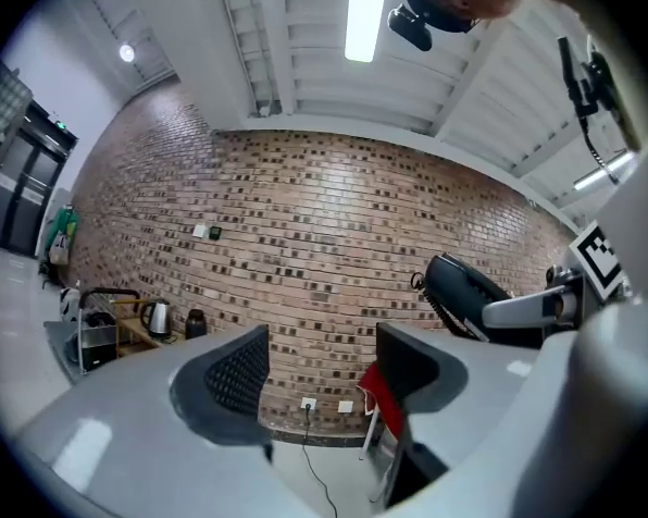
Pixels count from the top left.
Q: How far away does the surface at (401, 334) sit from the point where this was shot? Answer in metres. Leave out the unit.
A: 0.069
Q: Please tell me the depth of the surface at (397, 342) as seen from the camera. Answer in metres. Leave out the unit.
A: 0.069
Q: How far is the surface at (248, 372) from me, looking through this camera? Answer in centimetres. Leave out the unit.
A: 6.3
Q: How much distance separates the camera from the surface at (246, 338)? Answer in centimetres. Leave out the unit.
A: 6.5
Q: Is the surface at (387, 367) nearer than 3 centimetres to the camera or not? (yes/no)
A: no
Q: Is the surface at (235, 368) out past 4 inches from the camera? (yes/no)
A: no
